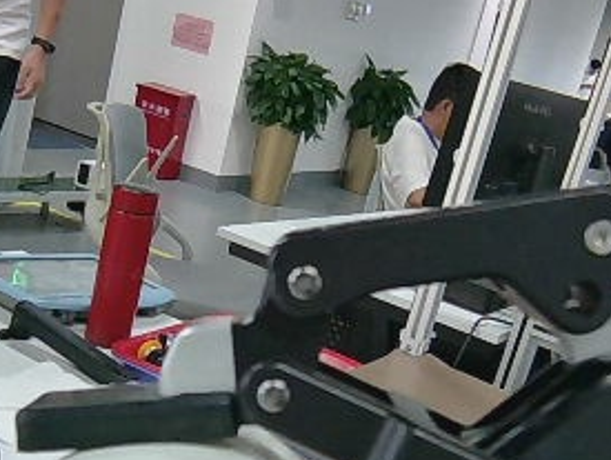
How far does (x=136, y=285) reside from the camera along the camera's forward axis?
141.5 centimetres

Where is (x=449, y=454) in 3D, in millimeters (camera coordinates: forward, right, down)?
(163, 23, 36)

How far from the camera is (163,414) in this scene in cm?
16.8

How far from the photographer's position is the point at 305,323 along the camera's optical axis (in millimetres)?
171

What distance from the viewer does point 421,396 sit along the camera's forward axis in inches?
51.37

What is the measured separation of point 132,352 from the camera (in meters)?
1.335

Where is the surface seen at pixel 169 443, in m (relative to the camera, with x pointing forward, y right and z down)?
(0.168, -0.023, 0.035)

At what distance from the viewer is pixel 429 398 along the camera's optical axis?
4.276 ft

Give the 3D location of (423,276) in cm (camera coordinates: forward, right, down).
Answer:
(17.1, 1.9, 0.8)

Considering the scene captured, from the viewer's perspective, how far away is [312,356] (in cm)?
17.2

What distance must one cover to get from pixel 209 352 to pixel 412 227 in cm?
3.9

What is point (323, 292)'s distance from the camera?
169 mm

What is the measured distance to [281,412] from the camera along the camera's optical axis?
0.549 feet
